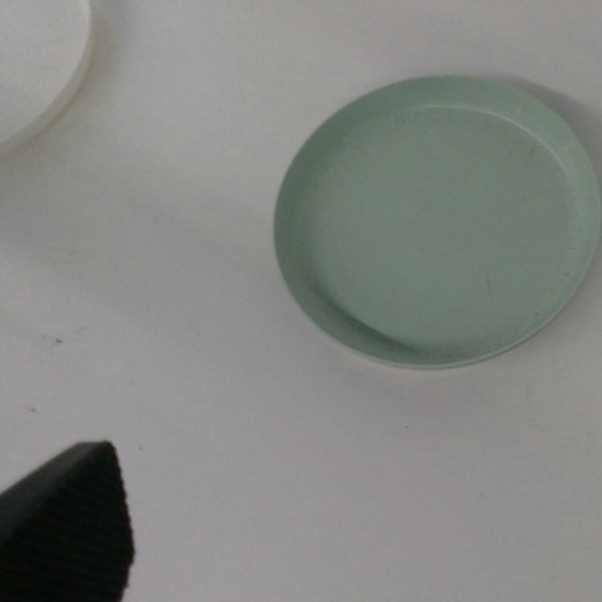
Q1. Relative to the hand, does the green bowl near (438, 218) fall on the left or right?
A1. Right.

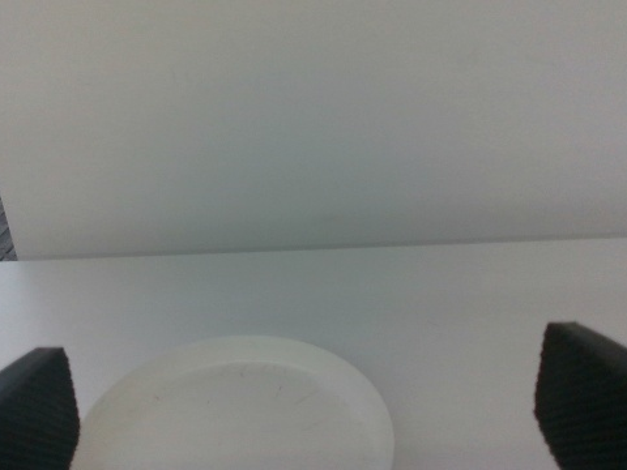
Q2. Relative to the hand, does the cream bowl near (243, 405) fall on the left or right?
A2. Left.

